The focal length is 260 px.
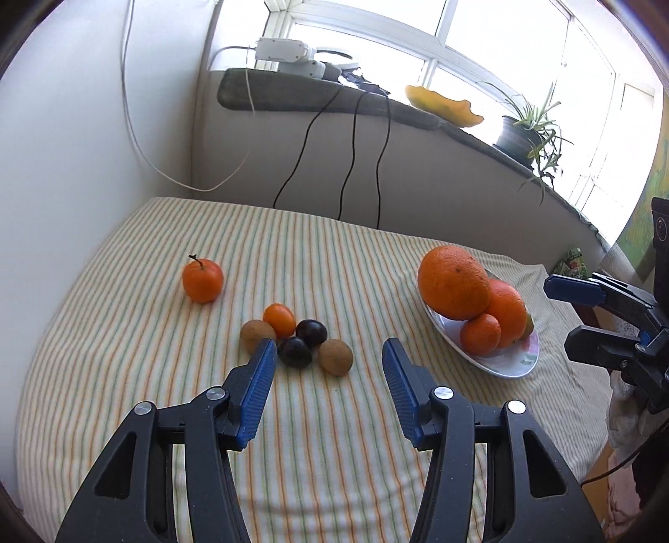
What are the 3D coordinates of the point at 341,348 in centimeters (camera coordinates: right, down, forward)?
(0.9, 5.2, 18.4)

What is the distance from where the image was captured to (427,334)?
24.0 cm

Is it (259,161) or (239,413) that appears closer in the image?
(239,413)

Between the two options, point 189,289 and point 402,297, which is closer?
point 189,289

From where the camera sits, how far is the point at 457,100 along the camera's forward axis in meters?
0.369

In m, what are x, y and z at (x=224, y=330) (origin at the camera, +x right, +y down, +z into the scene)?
(-0.084, 0.042, 0.190)

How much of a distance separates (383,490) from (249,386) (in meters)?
0.124

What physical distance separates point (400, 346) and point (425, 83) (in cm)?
134.1

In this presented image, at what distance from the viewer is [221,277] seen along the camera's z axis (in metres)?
0.207

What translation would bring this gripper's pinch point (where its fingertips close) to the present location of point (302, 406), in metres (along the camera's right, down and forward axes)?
(-0.018, 0.053, 0.028)

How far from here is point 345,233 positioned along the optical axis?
1.113 feet

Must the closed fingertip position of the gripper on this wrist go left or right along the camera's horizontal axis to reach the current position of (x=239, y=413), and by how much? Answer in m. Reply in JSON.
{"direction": "left", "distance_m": 0.028}

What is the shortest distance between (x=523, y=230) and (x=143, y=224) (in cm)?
87.6

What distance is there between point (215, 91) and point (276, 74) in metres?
0.116

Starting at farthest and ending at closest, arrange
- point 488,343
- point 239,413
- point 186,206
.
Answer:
point 186,206
point 488,343
point 239,413

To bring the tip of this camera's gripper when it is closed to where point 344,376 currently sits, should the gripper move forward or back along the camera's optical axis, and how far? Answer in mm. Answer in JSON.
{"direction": "forward", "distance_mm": 57}

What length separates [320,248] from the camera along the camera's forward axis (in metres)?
0.297

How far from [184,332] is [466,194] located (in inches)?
23.60

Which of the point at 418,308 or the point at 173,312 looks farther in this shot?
the point at 418,308

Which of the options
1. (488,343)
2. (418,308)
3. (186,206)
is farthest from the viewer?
(186,206)

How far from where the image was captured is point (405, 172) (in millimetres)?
478

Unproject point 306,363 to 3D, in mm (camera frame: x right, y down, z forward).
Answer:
(-17, 63, 180)

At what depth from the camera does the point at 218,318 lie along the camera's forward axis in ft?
0.646

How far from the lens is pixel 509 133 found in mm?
485

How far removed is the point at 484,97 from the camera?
926mm

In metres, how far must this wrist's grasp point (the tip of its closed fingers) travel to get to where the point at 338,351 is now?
0.055

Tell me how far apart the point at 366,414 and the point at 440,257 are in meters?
0.141
